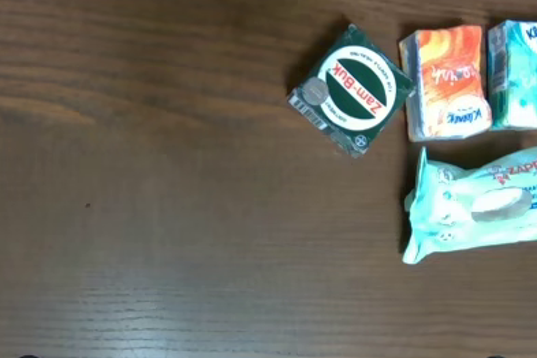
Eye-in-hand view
Suppose you stand behind the camera facing the same way. Which shoulder, right or left, is the green ointment box at x=355, y=89 farther from? left
Of the two upright gridlines in a rule-of-thirds overlay, which one, right or left, is closer to the green ointment box at x=355, y=89? right
